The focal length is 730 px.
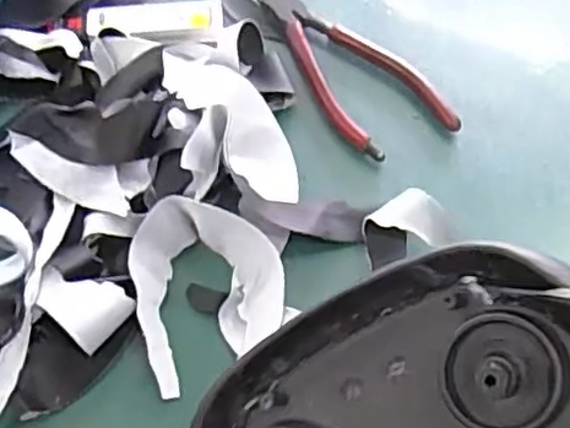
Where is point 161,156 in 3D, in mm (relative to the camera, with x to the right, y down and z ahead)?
(-65, -30, 394)

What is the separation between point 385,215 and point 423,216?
19mm

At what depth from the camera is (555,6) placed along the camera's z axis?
18.27 inches

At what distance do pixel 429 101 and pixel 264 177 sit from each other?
0.349ft

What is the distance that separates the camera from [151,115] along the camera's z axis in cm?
39.2

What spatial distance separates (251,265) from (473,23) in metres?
0.223

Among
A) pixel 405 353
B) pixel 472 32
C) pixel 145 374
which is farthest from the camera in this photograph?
pixel 472 32

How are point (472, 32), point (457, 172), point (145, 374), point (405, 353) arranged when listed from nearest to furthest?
point (405, 353), point (145, 374), point (457, 172), point (472, 32)

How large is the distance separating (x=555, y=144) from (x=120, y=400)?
27.3 cm

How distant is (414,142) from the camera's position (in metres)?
0.415

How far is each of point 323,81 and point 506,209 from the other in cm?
13.3

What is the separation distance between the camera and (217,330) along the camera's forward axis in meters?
0.361

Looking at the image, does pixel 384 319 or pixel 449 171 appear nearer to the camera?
pixel 384 319

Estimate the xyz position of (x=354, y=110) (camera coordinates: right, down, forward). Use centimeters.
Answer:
(4.1, -6.0, 42.8)

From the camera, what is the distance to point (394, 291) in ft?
0.888

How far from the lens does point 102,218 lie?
1.230ft

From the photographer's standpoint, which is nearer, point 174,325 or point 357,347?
point 357,347

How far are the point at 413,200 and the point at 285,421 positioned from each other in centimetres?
13.9

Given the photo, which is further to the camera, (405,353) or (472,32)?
(472,32)

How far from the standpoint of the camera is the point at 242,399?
0.284 meters

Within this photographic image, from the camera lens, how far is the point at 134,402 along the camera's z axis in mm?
343

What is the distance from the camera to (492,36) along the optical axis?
1.487 ft

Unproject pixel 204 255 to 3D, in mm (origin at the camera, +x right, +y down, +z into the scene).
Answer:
(-41, 22, 383)
